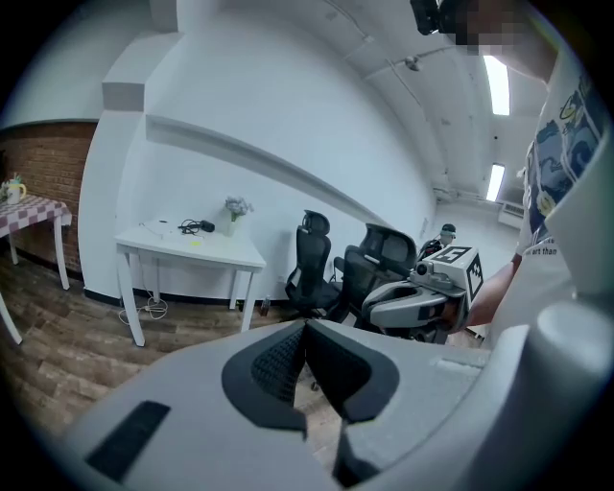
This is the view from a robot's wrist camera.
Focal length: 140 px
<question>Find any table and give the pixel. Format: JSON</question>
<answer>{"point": [191, 252]}</answer>
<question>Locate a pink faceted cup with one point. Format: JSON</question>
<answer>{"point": null}</answer>
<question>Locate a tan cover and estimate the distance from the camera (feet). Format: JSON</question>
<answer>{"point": null, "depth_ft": null}</answer>
